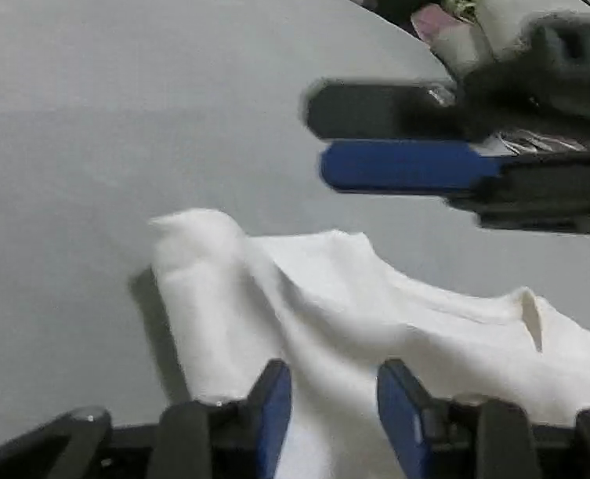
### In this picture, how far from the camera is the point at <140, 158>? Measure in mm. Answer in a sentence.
The point at <140, 158> is at a depth of 277 mm.

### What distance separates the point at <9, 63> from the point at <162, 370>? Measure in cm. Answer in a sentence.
In the real scene, the point at <9, 63> and the point at <162, 370> are separated by 20.1 cm, point to point.

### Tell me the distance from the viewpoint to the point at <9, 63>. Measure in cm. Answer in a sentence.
Seen from the camera, the point at <9, 63> lies at a depth of 27.9 cm.

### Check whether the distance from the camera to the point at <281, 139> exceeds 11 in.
yes

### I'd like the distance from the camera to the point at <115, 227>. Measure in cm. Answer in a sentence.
In camera coordinates, the point at <115, 227> has a depth of 22.7 cm.

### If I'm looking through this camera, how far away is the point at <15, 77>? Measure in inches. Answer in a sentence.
The point at <15, 77> has a depth from the camera of 10.6 in.

